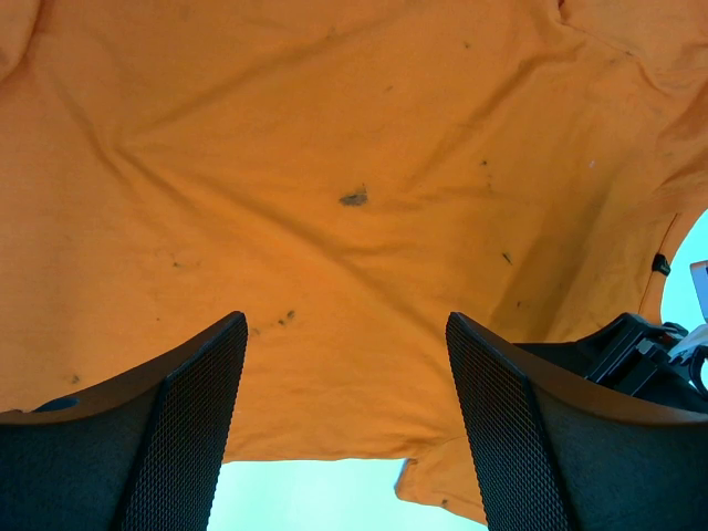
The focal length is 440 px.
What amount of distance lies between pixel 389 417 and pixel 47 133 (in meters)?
0.348

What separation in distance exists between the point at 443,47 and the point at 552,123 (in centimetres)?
10.7

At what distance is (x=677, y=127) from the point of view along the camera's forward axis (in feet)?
1.172

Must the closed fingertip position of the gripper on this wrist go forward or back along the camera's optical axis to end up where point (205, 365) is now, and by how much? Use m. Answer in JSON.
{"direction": "back", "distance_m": 0.043}

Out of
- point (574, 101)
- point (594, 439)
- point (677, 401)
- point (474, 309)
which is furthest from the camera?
point (474, 309)

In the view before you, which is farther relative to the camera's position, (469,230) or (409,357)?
(409,357)

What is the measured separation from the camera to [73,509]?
0.201ft

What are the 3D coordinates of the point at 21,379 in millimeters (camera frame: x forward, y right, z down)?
(319, -247, 83)

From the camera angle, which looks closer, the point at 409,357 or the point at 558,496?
the point at 558,496

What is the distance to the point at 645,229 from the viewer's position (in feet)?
1.276

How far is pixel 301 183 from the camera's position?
0.311 metres

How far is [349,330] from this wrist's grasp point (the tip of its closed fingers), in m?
0.218

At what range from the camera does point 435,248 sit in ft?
1.159

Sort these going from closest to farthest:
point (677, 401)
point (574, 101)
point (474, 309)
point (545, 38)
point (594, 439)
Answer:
point (594, 439) → point (677, 401) → point (545, 38) → point (574, 101) → point (474, 309)

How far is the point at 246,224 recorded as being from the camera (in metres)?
0.313

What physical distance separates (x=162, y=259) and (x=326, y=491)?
0.280 meters

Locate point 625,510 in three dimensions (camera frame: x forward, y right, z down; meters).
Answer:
(0.060, 0.038, 0.034)

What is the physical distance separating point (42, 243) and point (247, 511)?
0.302m

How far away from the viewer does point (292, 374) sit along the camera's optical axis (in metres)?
0.368

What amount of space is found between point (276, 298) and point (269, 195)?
0.081 m

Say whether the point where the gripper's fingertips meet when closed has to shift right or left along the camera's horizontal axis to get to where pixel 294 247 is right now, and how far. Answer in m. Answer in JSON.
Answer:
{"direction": "left", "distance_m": 0.042}

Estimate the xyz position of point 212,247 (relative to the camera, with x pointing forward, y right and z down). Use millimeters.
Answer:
(314, -103, -15)

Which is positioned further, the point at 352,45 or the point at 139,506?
the point at 352,45

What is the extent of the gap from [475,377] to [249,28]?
25.2 cm

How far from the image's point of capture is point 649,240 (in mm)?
395

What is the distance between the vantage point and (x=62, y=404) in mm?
74

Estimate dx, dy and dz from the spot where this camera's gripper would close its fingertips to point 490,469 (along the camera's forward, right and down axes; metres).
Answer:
(-0.041, 0.037, 0.032)
